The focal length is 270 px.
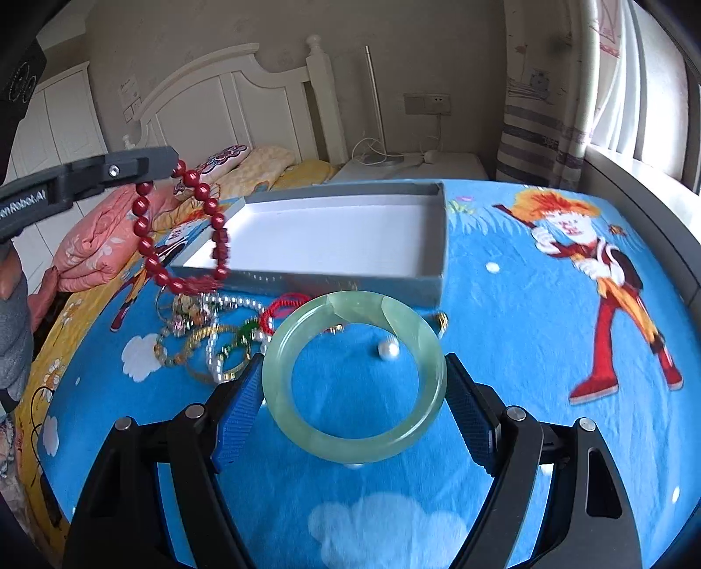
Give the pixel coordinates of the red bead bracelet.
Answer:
[184, 228]

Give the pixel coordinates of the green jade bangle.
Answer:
[351,447]

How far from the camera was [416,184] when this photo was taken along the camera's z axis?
297 millimetres

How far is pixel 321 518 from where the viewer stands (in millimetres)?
106

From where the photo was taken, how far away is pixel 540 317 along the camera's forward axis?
0.172 meters

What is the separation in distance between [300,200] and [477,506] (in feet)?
1.236

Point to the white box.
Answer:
[440, 245]

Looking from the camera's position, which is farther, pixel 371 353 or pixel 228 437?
pixel 371 353

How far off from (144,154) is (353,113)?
3.403ft

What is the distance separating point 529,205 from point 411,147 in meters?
0.803

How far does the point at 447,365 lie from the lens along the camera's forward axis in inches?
3.97

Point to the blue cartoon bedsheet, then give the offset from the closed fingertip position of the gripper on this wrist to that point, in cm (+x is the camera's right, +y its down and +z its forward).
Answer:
[504, 350], offset (10.2, 0.6, 3.2)

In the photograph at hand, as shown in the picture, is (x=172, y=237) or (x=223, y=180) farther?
(x=223, y=180)

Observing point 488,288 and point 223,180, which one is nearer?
point 488,288

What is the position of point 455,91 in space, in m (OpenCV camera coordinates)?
(0.377, -0.730, 0.747)

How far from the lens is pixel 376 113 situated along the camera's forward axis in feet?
2.830

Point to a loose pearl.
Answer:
(389, 350)

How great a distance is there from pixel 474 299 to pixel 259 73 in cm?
120.0

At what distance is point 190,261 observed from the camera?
0.948 ft

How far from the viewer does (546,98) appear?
426mm

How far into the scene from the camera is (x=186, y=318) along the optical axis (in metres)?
0.220

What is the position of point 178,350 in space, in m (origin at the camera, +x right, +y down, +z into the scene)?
(-0.163, 0.057, 0.209)
